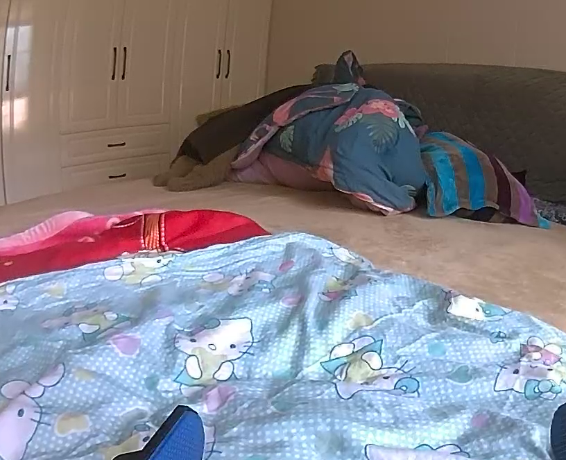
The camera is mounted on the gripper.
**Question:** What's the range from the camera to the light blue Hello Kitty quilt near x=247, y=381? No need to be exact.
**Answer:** Maybe 39 centimetres.

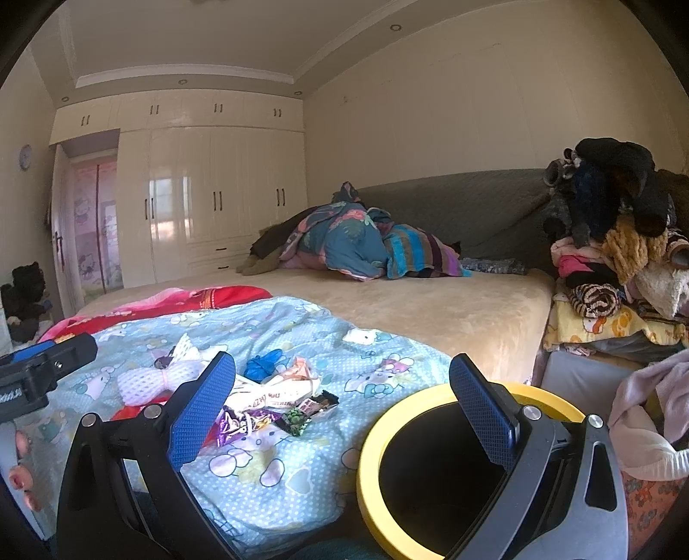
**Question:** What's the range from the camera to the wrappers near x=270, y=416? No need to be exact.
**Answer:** Maybe 28 centimetres.

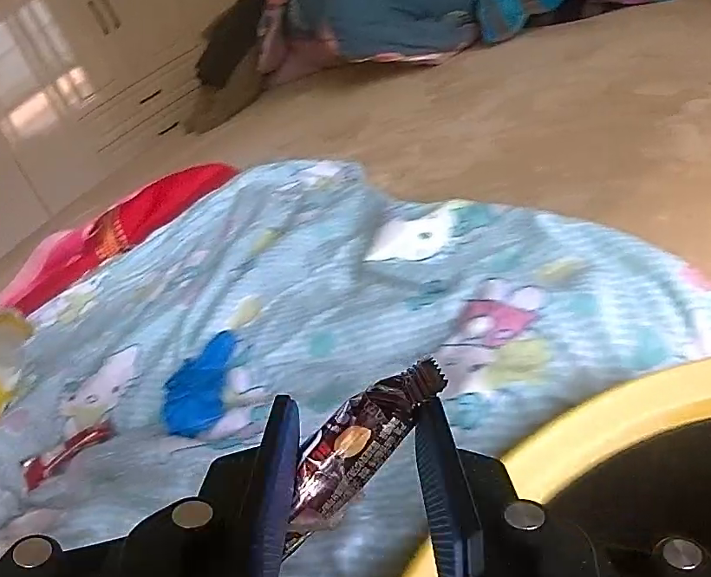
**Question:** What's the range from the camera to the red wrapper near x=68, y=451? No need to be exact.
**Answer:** Maybe 39 centimetres.

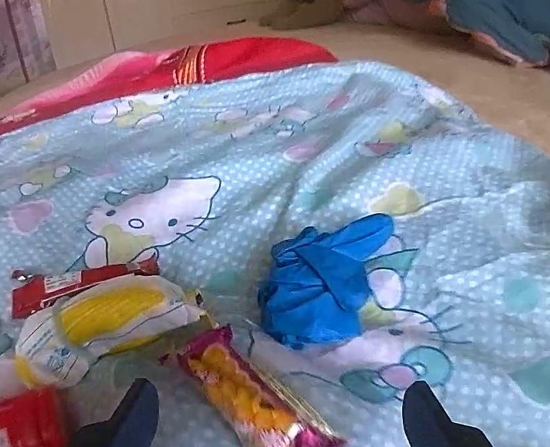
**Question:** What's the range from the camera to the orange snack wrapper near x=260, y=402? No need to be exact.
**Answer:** Maybe 13 centimetres.

